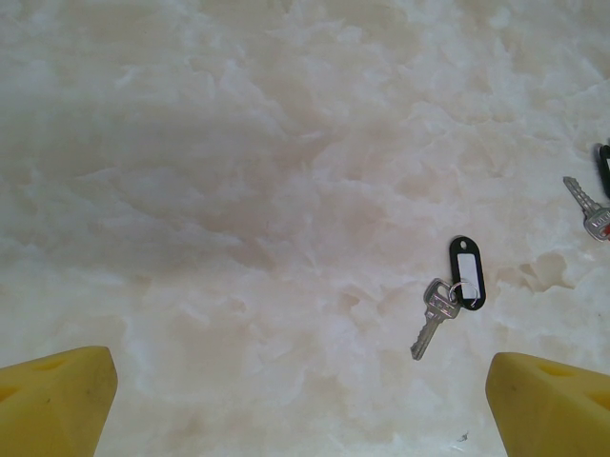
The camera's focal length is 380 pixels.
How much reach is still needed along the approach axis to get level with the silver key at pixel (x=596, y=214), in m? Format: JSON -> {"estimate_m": 0.19}
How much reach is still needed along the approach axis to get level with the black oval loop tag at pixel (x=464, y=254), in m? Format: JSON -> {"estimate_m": 0.15}
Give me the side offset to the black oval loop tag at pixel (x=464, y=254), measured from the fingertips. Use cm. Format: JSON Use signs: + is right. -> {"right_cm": 11}
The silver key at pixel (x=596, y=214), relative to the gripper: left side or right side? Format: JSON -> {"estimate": "right"}
